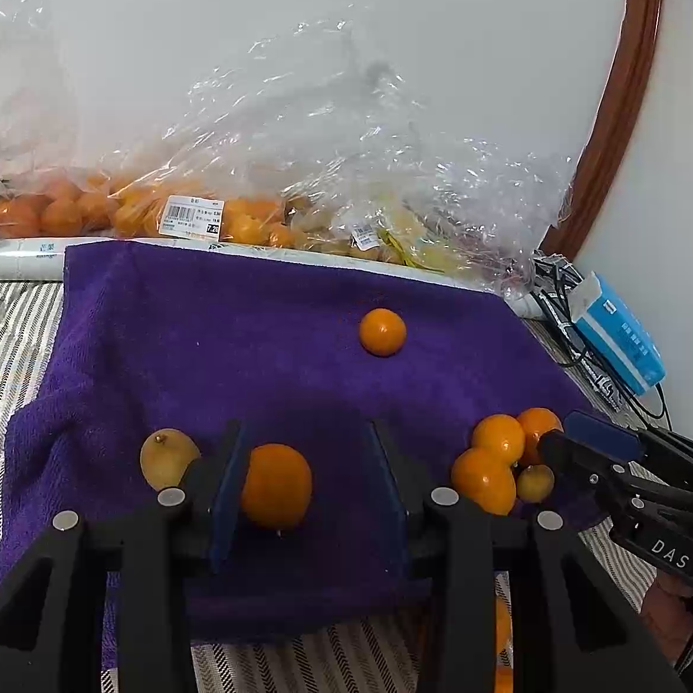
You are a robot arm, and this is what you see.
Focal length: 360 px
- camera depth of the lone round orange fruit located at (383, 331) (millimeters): 232
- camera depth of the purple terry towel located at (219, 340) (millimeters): 214
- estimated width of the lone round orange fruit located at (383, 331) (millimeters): 33
